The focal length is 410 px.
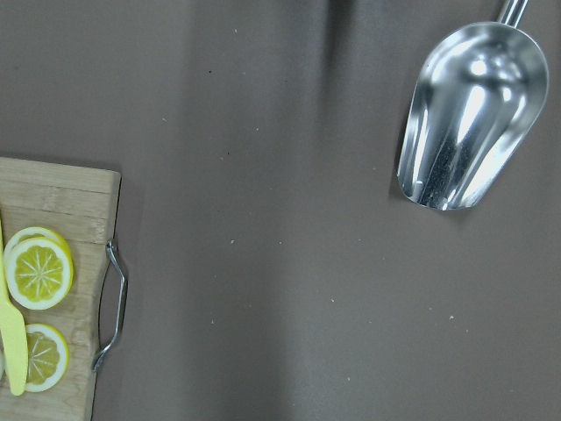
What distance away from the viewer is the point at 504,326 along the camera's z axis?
1.109 feet

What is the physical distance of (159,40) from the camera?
366 mm

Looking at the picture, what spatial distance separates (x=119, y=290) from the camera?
1.184ft

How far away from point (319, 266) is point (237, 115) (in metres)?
0.151

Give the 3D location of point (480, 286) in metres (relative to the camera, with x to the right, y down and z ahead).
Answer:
(0.167, 0.065, 0.340)

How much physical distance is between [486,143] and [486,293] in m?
0.125

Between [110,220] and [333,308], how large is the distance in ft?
0.683

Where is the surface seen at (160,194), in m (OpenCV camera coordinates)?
(-0.108, -0.013, 0.362)

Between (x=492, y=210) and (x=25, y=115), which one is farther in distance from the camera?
(x=25, y=115)

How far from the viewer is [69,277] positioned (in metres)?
0.333

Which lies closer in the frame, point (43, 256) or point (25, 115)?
point (43, 256)

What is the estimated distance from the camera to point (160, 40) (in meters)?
0.365

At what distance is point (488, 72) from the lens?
0.314 metres

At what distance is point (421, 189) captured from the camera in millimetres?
333

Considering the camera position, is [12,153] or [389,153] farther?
[12,153]

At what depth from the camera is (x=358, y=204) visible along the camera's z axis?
349mm

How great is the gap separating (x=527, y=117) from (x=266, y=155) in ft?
0.683

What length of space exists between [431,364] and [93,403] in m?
0.299

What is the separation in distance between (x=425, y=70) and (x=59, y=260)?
1.090 ft

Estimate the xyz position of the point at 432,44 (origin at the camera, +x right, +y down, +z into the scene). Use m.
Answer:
(0.130, -0.142, 0.349)

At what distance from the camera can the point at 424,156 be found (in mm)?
328
